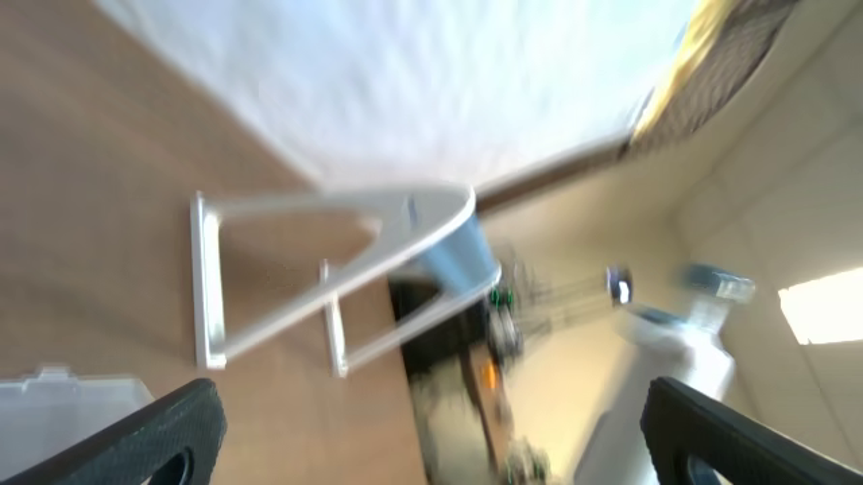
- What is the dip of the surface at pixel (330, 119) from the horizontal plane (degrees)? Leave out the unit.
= 86
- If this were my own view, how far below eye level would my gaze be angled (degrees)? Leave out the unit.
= 8
